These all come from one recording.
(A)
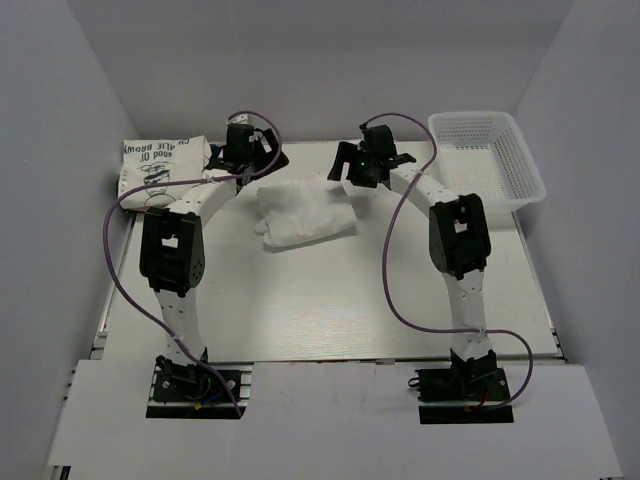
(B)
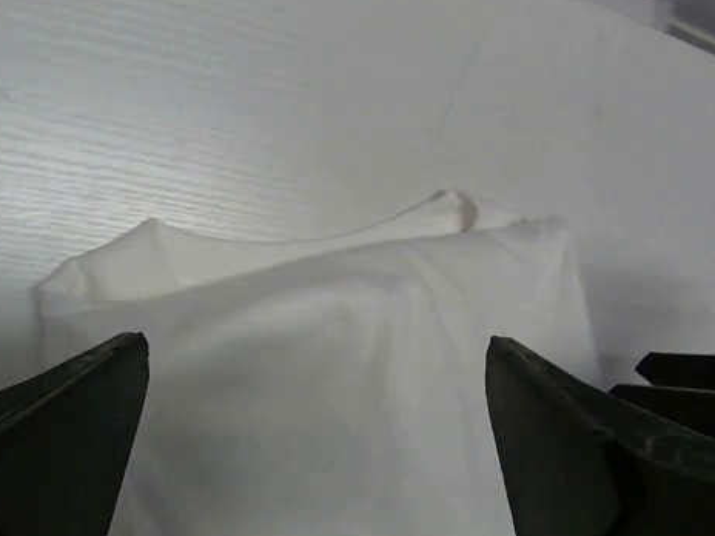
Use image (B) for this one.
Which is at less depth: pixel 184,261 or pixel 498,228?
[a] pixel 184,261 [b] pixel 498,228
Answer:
[a]
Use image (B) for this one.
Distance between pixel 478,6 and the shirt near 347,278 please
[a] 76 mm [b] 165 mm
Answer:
[b]
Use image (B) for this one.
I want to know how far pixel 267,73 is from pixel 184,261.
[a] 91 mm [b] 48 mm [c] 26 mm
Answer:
[a]
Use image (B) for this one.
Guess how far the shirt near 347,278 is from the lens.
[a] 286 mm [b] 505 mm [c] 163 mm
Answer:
[a]
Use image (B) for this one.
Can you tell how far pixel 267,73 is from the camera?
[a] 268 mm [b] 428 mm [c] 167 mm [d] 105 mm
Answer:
[a]
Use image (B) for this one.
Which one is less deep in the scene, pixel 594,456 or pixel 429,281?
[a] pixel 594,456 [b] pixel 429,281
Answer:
[a]
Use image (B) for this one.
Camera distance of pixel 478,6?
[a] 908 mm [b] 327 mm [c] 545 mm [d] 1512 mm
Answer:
[b]
